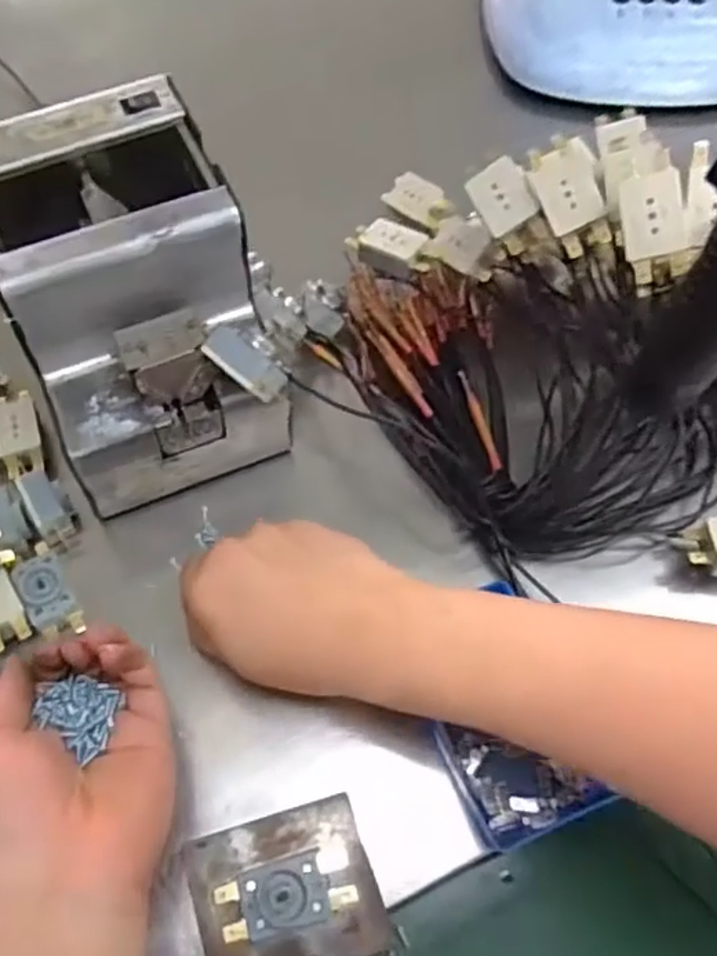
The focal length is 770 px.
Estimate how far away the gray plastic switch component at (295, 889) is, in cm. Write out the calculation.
Opposite edges: (221, 930), (357, 887)
Physical size ≈ 6.1 cm
Size in the image = √((357 − 221)² + (930 − 887)²) = 143 px
Depth = focal length × physical size / size in the image = 770 × 6.1 / 143 = 32.8 cm
